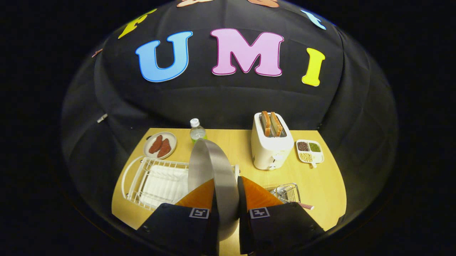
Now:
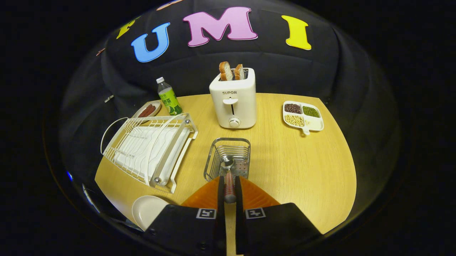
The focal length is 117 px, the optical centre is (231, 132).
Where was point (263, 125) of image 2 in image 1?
[286, 164]
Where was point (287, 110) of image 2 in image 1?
[299, 149]
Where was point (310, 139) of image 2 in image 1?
[316, 169]
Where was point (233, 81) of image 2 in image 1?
[278, 138]
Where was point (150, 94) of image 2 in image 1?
[152, 118]
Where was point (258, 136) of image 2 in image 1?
[284, 172]
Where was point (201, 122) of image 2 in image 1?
[236, 163]
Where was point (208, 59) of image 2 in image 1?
[230, 93]
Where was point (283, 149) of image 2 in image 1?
[302, 180]
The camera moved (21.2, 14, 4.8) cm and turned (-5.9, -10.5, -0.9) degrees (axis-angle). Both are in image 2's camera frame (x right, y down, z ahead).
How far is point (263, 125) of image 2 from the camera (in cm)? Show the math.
In image 1: (286, 164)
Lens distortion: too large to triangulate
Estimated depth ~ 35.9 cm
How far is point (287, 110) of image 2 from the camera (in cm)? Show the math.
In image 1: (299, 149)
Lens distortion: too large to triangulate
Estimated depth ~ 37.6 cm
